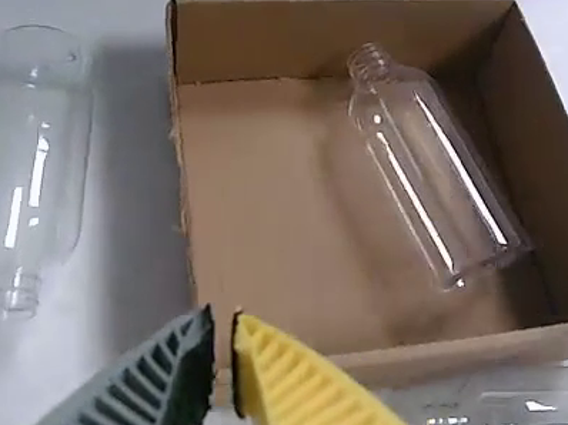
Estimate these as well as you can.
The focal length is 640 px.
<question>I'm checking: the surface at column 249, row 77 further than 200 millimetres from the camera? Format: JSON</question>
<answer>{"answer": true}</answer>
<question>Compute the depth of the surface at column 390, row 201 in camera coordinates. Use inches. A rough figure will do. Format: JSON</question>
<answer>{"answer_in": 11}</answer>
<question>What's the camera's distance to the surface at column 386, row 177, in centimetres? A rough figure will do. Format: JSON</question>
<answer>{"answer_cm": 29}</answer>
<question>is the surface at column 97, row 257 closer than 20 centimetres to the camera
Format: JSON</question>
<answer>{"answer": false}</answer>
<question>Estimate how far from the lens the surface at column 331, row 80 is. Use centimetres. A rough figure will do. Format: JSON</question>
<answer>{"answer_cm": 31}</answer>
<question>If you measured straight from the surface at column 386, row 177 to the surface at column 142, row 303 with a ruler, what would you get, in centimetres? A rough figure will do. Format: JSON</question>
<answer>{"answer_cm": 12}</answer>
